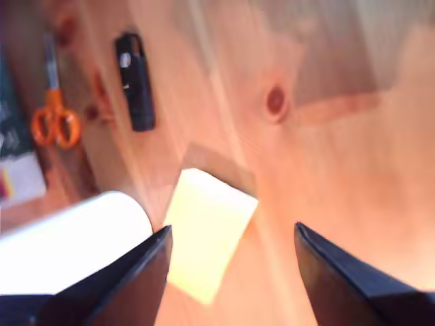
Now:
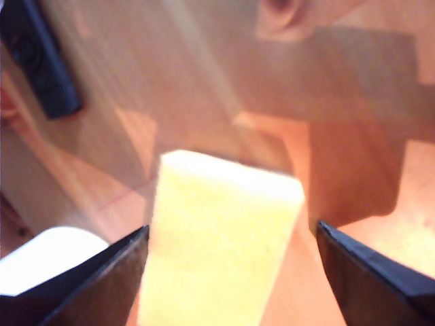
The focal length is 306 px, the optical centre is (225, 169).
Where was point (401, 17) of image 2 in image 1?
[334, 137]
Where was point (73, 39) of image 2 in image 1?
[159, 90]
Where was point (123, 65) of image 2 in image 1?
[183, 113]
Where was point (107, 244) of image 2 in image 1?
[144, 210]
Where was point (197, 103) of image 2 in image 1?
[218, 146]
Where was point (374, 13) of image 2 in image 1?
[321, 130]
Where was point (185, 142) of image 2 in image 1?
[206, 166]
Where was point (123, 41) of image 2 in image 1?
[186, 100]
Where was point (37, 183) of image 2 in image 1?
[113, 162]
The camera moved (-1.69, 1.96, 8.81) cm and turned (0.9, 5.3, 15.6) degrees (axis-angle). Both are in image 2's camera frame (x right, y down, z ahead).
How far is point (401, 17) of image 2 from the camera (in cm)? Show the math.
Match in image 1: (334, 137)
Lens distortion: small
Corrected for the turn = (334, 137) rotated by (-0.9, -5.3, -15.6) degrees = (292, 119)
Parallax in x = 292 - 401 = -109 px
Pixels from centre = 292 - 225 = 67 px
Depth = (focal length * move right - pixels from centre * move ahead) / parallax = (306 * (-1.69) - 67 * 8.81) / (-109) = (-517.14 - 590.27) / (-109) = -1107.41 / (-109) = 10.2 cm
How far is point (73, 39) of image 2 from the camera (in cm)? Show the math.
Match in image 1: (159, 90)
Lens distortion: small
Corrected for the turn = (159, 90) rotated by (-0.9, -5.3, -15.6) degrees = (110, 118)
Parallax in y = 118 - 39 = 79 px
Pixels from centre = 118 - 169 = -51 px
Depth = (focal length * move down - pixels from centre * move ahead) / parallax = (306 * 1.96 - (-51) * 8.81) / 79 = (599.76 - (-449.31)) / 79 = 1049.07 / 79 = 13.3 cm
